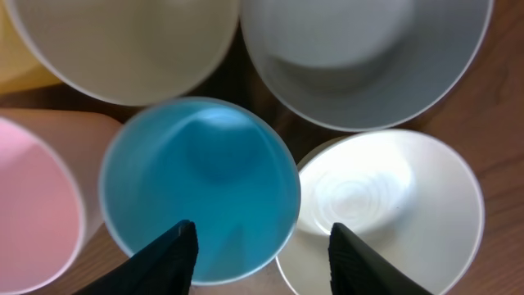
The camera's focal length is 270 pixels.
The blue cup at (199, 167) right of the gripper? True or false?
False.
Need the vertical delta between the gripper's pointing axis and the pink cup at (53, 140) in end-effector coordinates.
A correction of 1.2in up.
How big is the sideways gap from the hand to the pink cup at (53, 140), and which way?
3.1in left, roughly.
